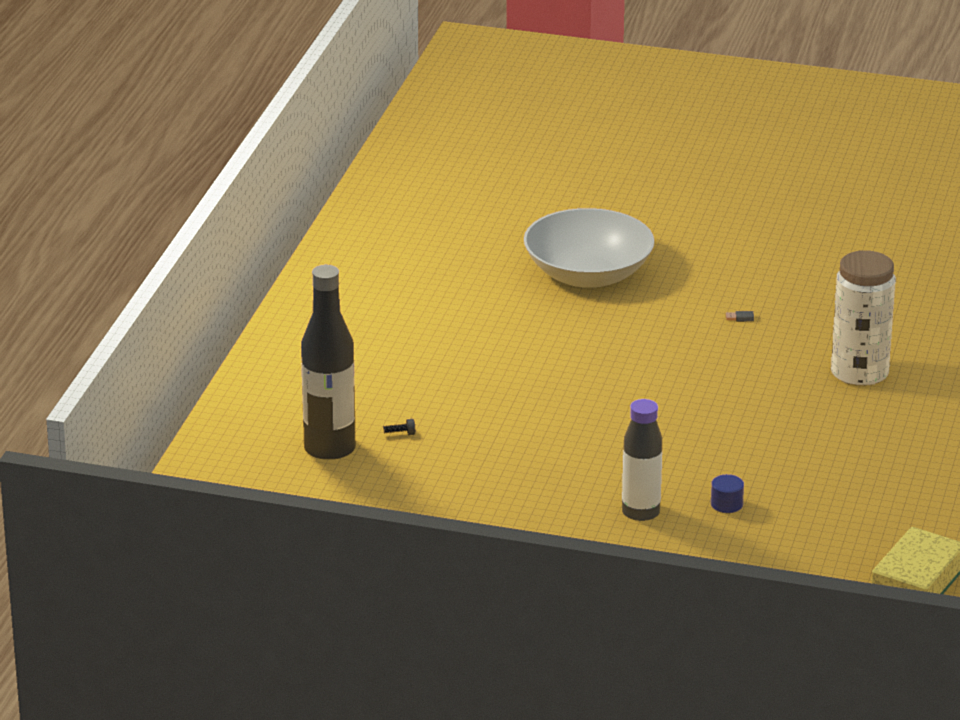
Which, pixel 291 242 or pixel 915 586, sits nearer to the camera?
pixel 915 586

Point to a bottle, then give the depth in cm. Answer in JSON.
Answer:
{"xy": [642, 463], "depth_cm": 388.7}

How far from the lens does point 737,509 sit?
12.927 ft

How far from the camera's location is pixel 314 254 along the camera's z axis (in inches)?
174.82

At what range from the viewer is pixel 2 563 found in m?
5.37

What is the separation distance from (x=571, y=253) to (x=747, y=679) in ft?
3.58

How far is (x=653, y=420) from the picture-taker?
387.1 centimetres

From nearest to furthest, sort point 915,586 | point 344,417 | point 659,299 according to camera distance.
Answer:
point 915,586 < point 344,417 < point 659,299

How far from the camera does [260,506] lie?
3499 millimetres

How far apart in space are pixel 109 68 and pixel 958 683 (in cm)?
372.1

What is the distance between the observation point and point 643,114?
4.77m

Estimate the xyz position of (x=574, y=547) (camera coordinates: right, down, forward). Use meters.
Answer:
(0.092, 0.182, 3.428)

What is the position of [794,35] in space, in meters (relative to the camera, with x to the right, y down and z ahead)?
(0.618, -0.638, 6.934)

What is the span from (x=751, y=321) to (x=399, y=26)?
891mm

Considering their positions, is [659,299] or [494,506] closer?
[494,506]

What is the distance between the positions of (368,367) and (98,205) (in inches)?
87.30

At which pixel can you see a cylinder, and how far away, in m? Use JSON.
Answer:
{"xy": [727, 493], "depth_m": 3.925}

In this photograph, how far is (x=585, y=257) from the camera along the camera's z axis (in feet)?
14.52

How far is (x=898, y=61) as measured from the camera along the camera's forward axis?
6837 millimetres
